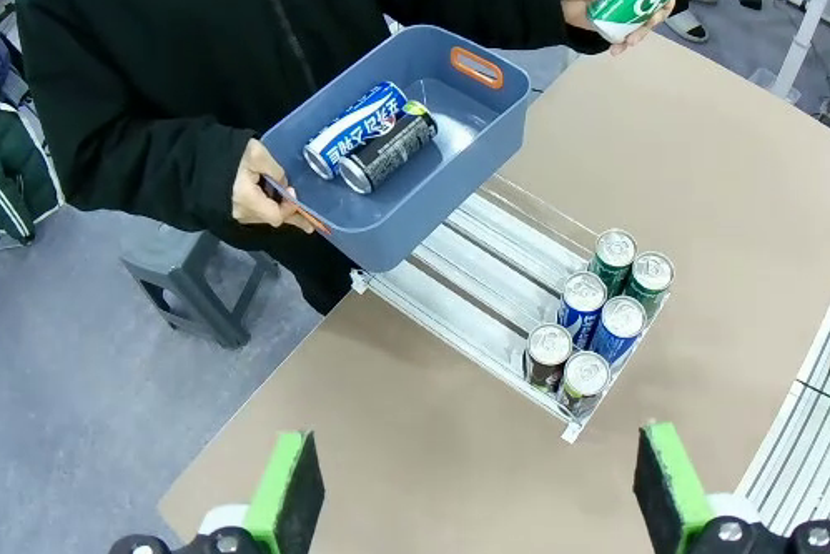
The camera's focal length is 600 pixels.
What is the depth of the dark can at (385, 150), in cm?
67.4
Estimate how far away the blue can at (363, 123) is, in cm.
69.8
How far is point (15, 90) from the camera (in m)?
1.69
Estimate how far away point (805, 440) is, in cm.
84.0
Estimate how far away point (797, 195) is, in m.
0.91
